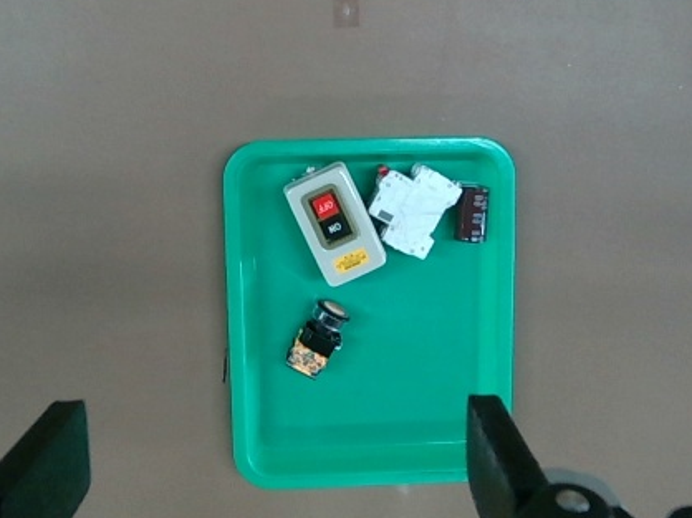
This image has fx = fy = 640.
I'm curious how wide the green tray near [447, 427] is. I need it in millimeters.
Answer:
I'd put it at 266 mm.
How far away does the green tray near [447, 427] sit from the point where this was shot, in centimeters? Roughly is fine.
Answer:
About 63 cm from the camera.
